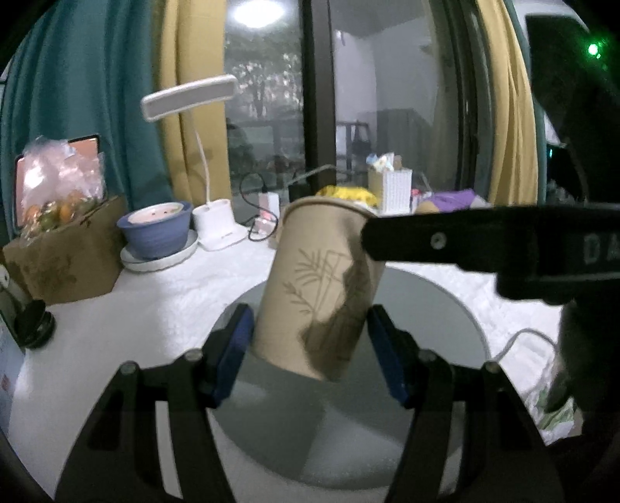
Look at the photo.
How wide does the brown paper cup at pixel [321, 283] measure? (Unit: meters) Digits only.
0.052

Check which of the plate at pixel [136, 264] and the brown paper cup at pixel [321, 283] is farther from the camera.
plate

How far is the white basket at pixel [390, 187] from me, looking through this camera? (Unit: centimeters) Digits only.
57.9

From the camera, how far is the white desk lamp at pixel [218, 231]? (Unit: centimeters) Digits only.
48.1

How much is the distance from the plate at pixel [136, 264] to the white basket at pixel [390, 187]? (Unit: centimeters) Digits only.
60.4

